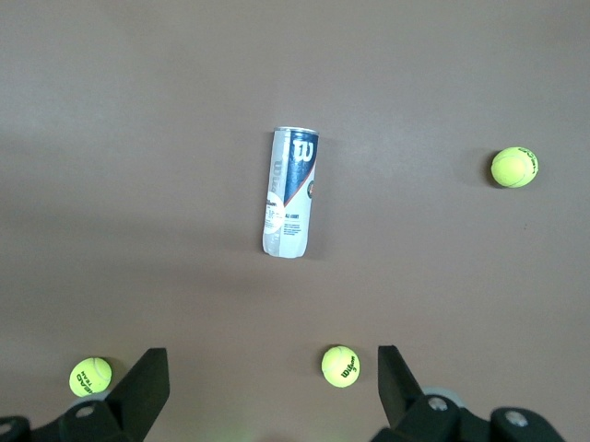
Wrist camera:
Q1. If someone accidentally deleted half the image and the tennis ball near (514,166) survived, which half went, left or right?
A1. Left

Q2. Which half of the photo, left or right, would you crop off to keep the tennis ball?
A2. Left

